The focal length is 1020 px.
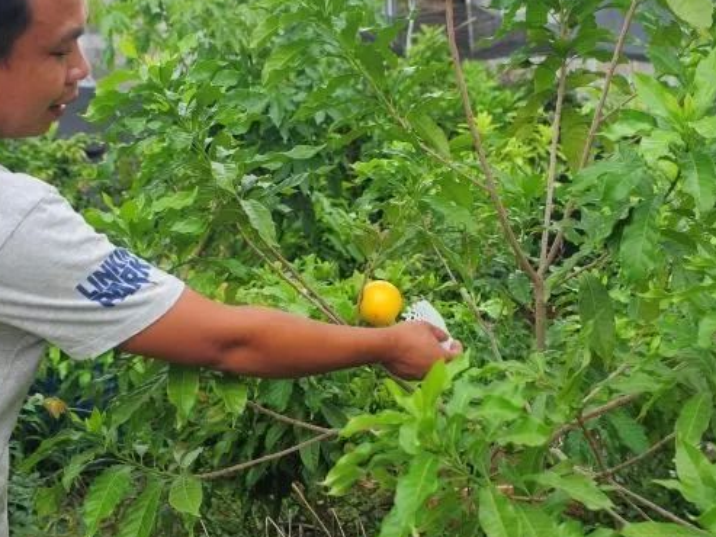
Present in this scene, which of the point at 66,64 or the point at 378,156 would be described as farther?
the point at 378,156

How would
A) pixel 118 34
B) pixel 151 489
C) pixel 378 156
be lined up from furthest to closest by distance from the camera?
pixel 118 34 > pixel 378 156 > pixel 151 489

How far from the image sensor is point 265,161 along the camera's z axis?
2293 mm

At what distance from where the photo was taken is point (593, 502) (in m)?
1.51

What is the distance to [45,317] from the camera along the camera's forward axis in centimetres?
163

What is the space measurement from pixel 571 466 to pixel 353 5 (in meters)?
1.16

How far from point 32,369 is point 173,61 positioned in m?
0.77

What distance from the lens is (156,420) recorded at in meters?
2.52

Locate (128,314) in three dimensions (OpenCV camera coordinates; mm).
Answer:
(-370, 74, 1642)

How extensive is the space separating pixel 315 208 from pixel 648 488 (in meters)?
2.03

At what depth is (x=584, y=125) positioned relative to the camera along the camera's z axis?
2.57 meters

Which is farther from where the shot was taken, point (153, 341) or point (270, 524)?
point (270, 524)

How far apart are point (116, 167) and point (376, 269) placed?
3.26 meters

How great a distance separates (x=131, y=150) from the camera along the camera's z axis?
8.72 ft

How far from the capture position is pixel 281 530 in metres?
2.73

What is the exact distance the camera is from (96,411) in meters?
2.32

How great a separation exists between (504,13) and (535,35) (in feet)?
0.32

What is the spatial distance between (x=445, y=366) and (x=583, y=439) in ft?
2.61

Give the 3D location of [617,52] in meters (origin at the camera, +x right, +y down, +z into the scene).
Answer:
(0.57, -0.47, 2.23)

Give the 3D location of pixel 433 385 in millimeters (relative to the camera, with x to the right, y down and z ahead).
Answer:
(107, 165, 1438)

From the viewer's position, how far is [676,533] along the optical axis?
1431 mm

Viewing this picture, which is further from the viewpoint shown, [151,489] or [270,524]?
[270,524]

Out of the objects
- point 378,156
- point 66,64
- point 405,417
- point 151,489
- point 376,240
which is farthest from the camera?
point 378,156
